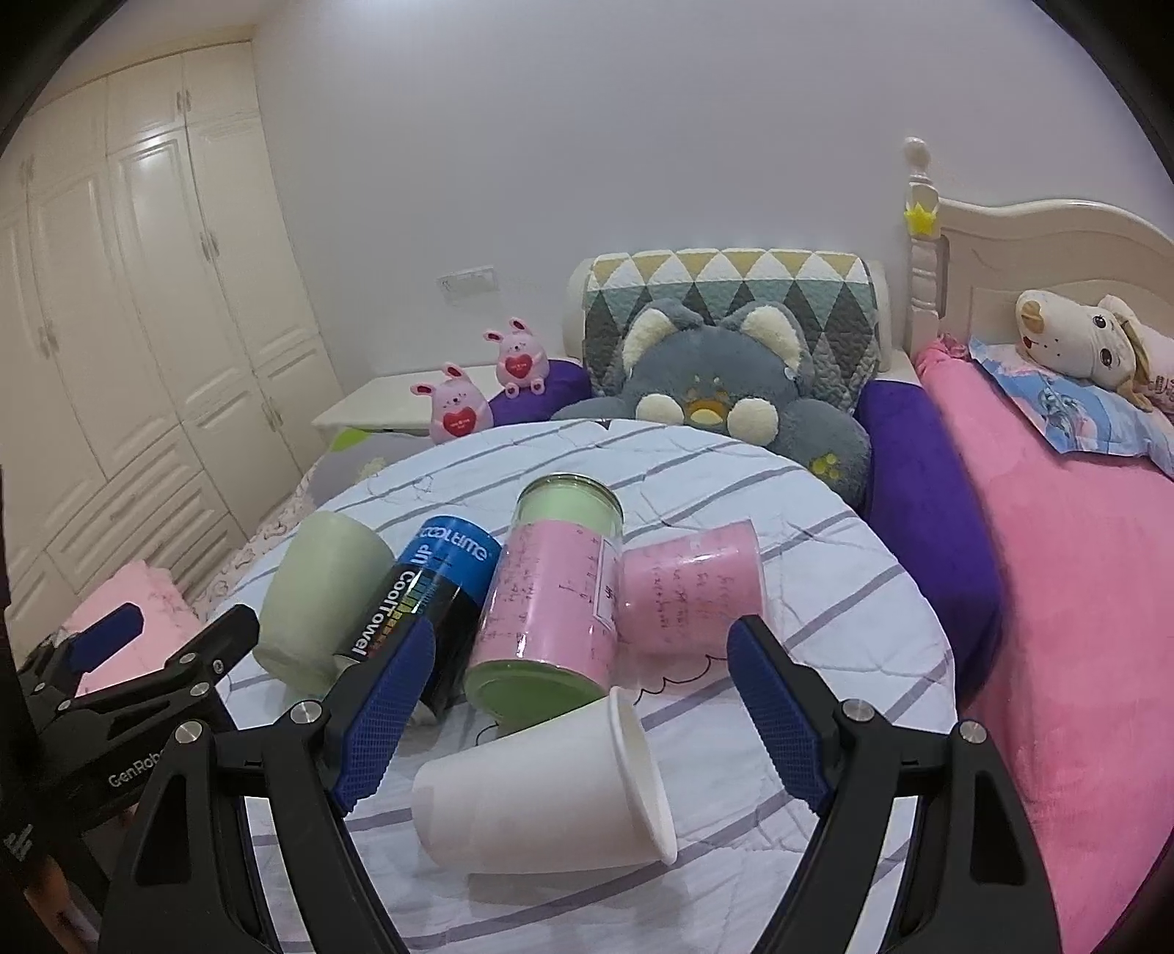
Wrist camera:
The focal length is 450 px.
If the items were listed from top to bottom as they appear in the image, would the white paper cup located at (x=544, y=793) come before the pink label located at (x=551, y=595)?
(A) no (B) yes
Answer: (A) no
Ranked by vertical place in the image, with rank 1 nearest the top edge, which of the blue-black CoolTowel can located at (x=439, y=570) or the white paper cup located at (x=544, y=793) has the lower-numbered rank?
(A) the white paper cup (B) the blue-black CoolTowel can
Answer: (B) the blue-black CoolTowel can
To place a cup beside the pink roll located at (x=690, y=588) on the side away from the blue-black CoolTowel can located at (x=439, y=570), should it go left or right of the pink roll located at (x=690, y=588) in the image?
(A) right (B) left
Answer: (A) right
